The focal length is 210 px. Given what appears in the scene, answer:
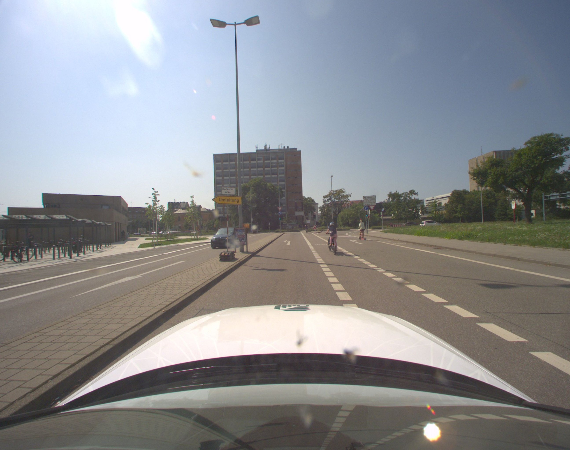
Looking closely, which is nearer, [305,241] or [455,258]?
[455,258]

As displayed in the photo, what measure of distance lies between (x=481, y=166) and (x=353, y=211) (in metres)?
37.0

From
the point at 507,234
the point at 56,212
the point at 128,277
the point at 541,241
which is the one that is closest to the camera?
the point at 128,277

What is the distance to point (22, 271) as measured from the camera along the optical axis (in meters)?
8.73

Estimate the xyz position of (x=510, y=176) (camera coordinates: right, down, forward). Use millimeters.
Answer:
(27386, -5755, 26347)

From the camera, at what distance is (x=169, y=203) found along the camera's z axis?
105 ft

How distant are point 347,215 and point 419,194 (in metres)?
22.6

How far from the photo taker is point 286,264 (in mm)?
8106

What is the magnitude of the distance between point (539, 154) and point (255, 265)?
3573cm

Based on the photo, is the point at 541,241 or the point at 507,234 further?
the point at 507,234

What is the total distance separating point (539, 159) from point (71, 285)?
134 ft

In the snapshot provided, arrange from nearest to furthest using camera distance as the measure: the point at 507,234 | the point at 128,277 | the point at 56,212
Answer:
the point at 128,277, the point at 507,234, the point at 56,212

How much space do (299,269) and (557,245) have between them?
12.1 m

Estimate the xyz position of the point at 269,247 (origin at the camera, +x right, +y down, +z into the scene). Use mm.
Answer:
(-1309, 1580, 14253)

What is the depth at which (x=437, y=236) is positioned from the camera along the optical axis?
58.4ft

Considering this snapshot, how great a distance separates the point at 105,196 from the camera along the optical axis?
35.5 metres

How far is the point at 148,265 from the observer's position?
8748 millimetres

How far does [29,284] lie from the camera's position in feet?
21.3

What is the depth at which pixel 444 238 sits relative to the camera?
1676 centimetres

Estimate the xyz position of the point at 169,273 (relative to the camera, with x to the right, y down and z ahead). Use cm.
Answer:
(-400, 164, 712)

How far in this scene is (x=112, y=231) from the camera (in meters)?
28.9

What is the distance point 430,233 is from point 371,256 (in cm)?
1305
